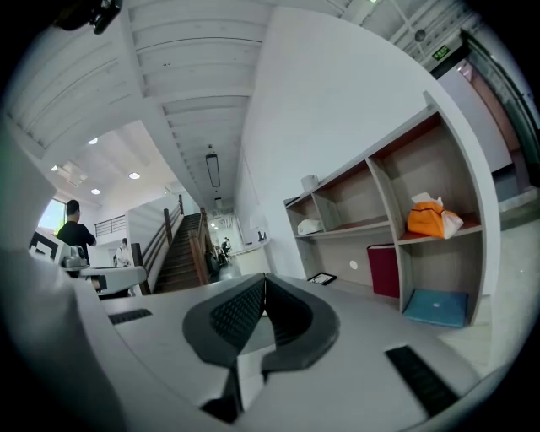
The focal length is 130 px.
(1) the depth at point <213, 229> in m?
Solution: Close to 4.89 meters.
(2) Work out which of point <269, 251> and point <228, 158> is closer to the camera.
Solution: Looks like point <269, 251>.
(3) Roughly how far is point <185, 279> from point <334, 110> in the actual scene in m?
Solution: Roughly 3.81 meters in a straight line.
(4) Distance of point <224, 115> from camera < 3 meters? (yes/no)
Solution: Yes.
(5) Which is nearer to the camera, would you say: point <185, 279> or point <334, 110>?
Solution: Point <334, 110>, I think.
(6) Tell me how far into the scene point <250, 189> sits, measured from the camera. Use m.
Solution: 2.26 meters or so.
